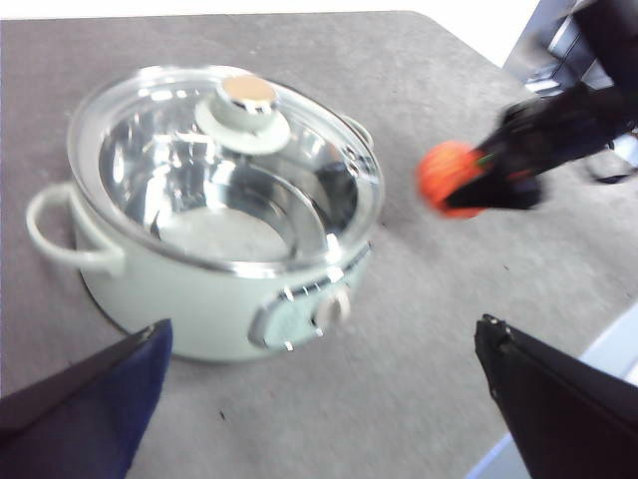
[request] Suppose the fingertips of the gripper sit at the origin. Along the camera axes, x forward, y right, z down, where is the lid, in millimetres?
[reply] (335, -23, -75)
